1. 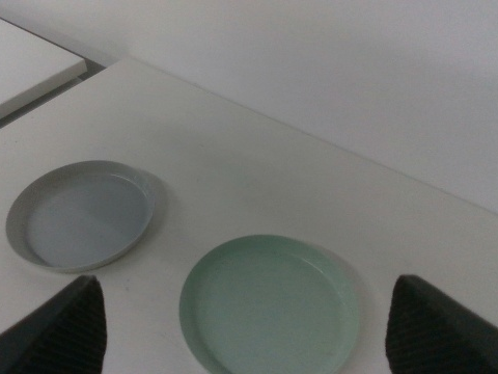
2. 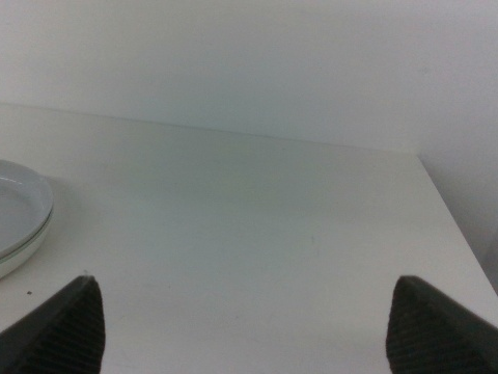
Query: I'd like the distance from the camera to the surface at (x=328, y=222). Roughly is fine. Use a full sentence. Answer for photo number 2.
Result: From the lens, the surface at (x=328, y=222) is about 48 cm away.
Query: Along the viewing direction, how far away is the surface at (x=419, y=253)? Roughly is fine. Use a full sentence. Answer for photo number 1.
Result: The distance between the lens and the surface at (x=419, y=253) is 57 cm.
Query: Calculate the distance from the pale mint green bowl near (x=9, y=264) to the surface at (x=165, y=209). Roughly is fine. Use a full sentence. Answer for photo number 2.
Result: The distance separating the pale mint green bowl near (x=9, y=264) and the surface at (x=165, y=209) is roughly 15 cm.
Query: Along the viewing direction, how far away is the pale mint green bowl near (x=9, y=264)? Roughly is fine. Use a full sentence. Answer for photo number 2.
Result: The camera sees the pale mint green bowl near (x=9, y=264) at a depth of 34 cm.
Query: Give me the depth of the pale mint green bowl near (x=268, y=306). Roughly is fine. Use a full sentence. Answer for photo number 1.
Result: The distance from the camera to the pale mint green bowl near (x=268, y=306) is 52 cm.
